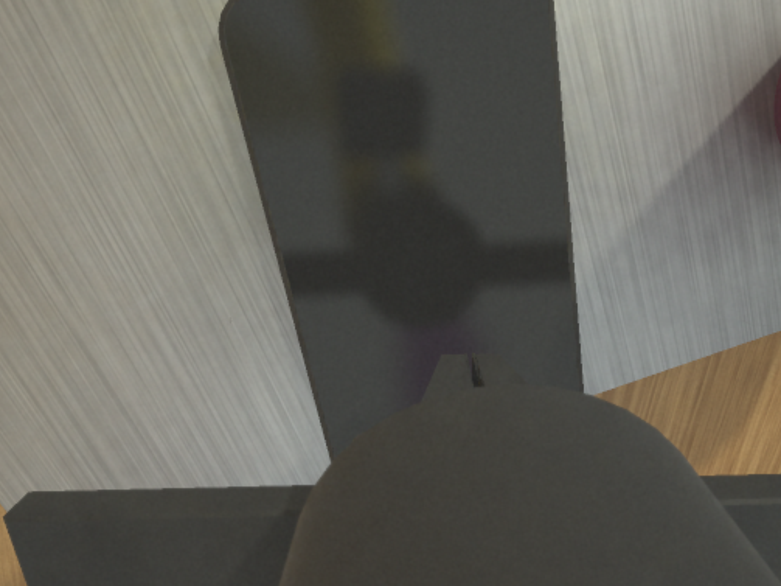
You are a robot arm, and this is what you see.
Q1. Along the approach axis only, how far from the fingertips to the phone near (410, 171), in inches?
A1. About 1.2 in

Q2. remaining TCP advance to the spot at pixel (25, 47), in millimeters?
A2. About 34 mm

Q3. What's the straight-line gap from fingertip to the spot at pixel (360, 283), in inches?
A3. About 1.6 in

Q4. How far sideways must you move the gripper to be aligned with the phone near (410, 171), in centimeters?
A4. 1.3 cm to the left

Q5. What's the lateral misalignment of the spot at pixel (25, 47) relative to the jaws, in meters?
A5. 0.103 m to the left

